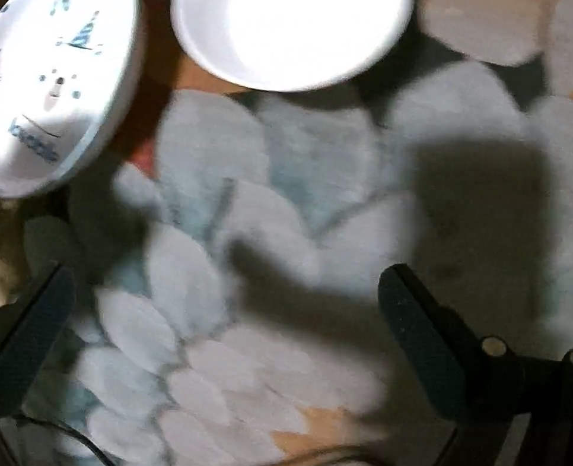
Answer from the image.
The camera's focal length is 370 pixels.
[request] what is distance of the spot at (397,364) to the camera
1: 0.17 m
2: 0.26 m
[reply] 1
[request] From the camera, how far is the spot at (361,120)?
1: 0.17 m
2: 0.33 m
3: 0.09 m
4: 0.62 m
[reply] 1
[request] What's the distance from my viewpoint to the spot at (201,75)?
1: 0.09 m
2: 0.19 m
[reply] 2
